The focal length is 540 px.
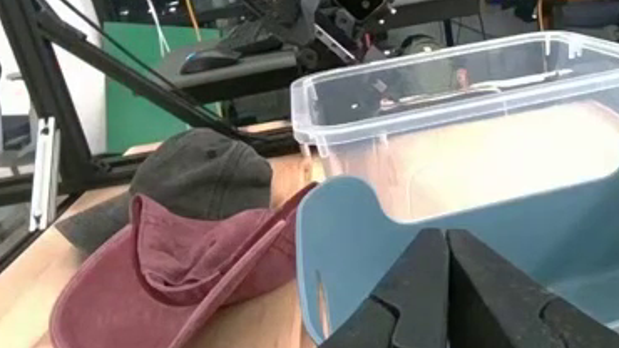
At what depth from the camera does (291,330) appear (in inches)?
16.08

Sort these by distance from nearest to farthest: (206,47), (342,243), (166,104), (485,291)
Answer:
(485,291) < (342,243) < (166,104) < (206,47)

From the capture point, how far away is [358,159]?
0.346 metres

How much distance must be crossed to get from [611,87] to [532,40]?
17.6cm

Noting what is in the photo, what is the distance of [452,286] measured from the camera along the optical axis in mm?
85

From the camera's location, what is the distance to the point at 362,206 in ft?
1.103

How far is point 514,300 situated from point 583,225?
326 millimetres

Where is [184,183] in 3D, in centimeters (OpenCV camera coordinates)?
(-12.4, 0.9, 58.6)

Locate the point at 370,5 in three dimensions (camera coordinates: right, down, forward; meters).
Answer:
(0.066, -0.180, 0.574)

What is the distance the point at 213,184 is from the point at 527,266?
0.347 meters

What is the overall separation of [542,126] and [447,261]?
0.287 m

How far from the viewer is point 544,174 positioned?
35.7 cm

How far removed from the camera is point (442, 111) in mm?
328

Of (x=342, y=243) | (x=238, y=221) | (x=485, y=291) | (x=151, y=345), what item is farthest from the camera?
(x=238, y=221)

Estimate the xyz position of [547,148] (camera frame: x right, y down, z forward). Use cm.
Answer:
(16.1, -1.7, 34.7)

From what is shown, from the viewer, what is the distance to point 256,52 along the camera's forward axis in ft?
4.189

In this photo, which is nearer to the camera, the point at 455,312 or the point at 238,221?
the point at 455,312

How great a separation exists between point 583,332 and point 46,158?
0.790 meters

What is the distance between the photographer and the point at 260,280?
0.469 metres

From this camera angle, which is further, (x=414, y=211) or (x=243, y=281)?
(x=243, y=281)

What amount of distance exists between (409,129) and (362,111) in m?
0.165

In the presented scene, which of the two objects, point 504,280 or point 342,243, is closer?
point 504,280

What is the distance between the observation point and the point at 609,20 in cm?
255.9
